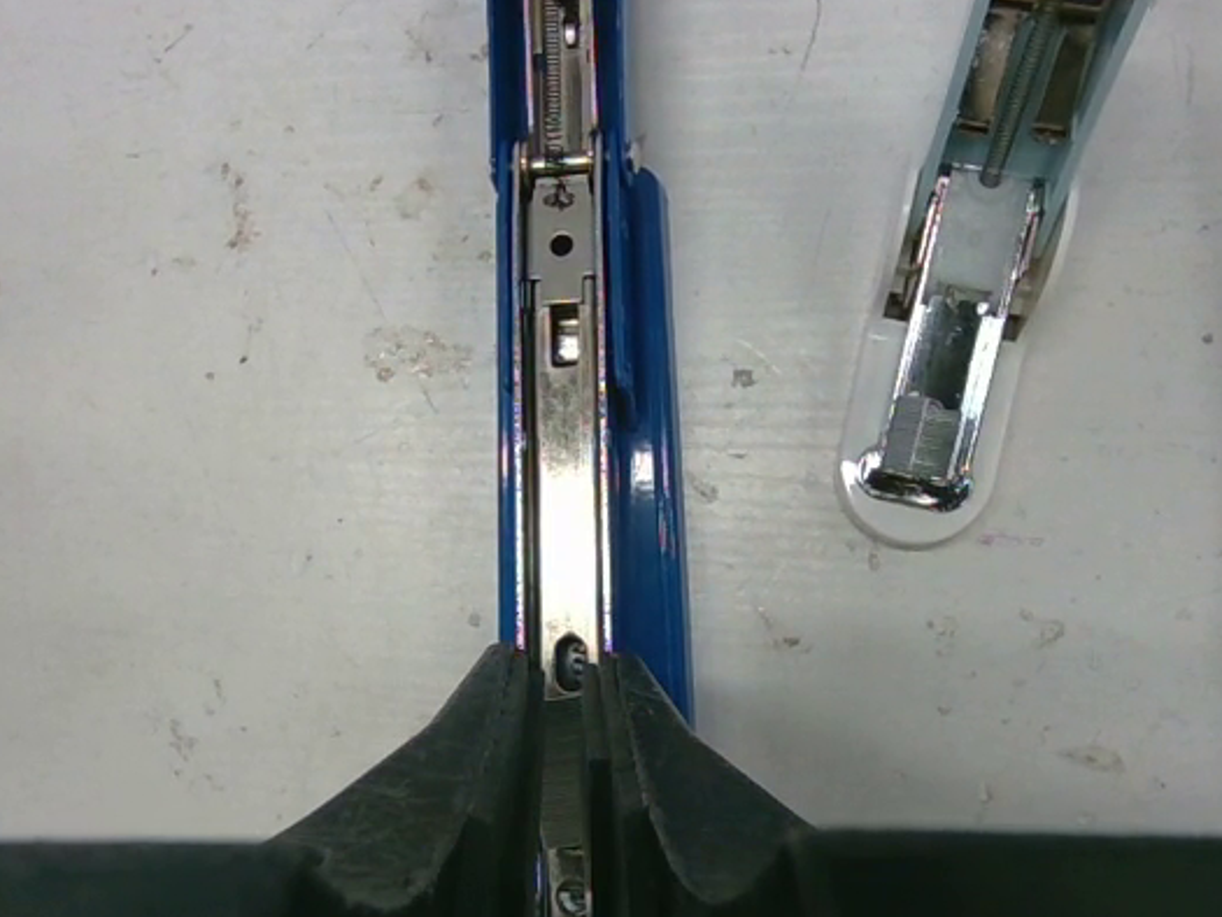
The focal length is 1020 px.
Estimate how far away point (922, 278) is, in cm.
16.7
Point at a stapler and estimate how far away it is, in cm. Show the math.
Position in the image: (990, 198)
Edges: (893, 225), (1050, 277)
Span in pixels = √((1050 - 893)² + (277 - 225)²) = 165 px
True span ≈ 2.7 cm
Distance = focal length · true span / span in pixels = 1020 · 2.7 / 165 = 16.7 cm
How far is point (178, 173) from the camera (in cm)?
21.5
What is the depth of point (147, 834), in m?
0.208
